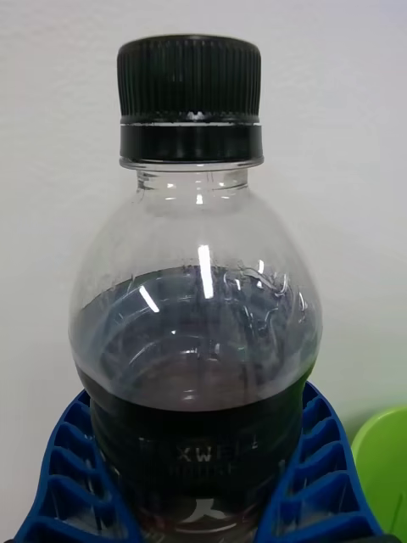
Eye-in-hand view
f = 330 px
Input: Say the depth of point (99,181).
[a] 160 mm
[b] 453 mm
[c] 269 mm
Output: [a]
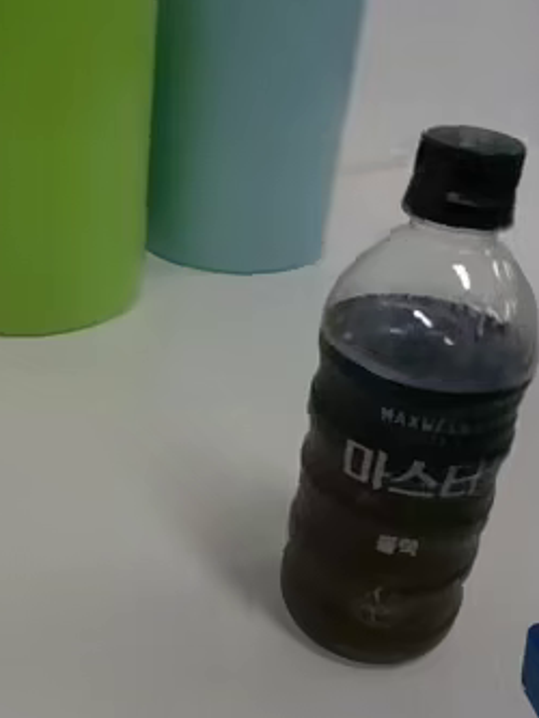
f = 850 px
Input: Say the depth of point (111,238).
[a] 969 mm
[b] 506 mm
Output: [b]
